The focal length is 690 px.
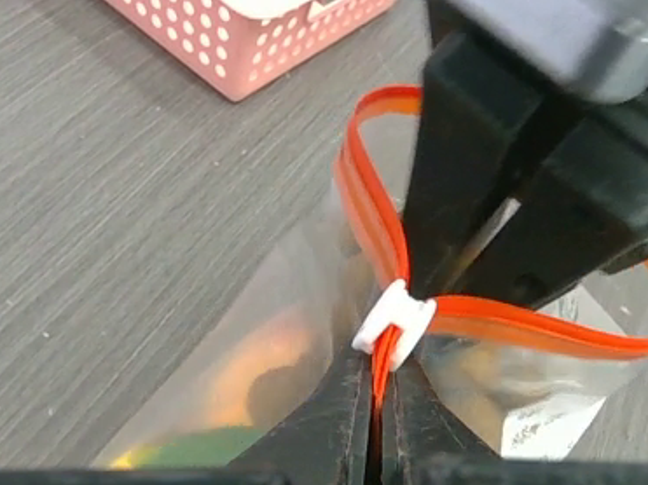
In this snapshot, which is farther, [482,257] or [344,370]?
[482,257]

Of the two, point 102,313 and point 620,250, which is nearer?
point 620,250

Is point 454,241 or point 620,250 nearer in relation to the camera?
point 620,250

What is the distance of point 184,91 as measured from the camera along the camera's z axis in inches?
19.10

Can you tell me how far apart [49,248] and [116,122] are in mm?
103

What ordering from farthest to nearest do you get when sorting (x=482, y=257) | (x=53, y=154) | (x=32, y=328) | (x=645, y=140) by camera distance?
(x=53, y=154)
(x=32, y=328)
(x=482, y=257)
(x=645, y=140)

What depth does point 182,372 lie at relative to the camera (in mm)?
365

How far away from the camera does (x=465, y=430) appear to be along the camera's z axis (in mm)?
93

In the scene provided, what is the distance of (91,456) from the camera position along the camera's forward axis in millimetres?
334

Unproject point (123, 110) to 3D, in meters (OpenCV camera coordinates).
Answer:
(-0.130, -0.085, 0.463)

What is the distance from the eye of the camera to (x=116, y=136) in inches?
17.70

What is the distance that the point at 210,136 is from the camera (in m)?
0.466

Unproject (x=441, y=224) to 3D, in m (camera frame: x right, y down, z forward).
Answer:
(0.027, -0.004, 0.156)

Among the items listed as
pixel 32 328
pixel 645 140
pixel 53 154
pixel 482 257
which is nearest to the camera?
pixel 645 140

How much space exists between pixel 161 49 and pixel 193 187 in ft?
0.410

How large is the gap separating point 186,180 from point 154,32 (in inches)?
4.84

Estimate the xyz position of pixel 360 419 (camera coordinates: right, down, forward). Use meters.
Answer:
(0.005, 0.026, 0.099)

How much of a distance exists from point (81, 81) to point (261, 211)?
151mm

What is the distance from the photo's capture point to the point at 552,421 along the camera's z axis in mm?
210

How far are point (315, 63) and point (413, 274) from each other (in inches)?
15.25

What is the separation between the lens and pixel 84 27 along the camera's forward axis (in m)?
0.500

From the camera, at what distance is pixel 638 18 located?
0.070 m

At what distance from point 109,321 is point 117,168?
0.107m
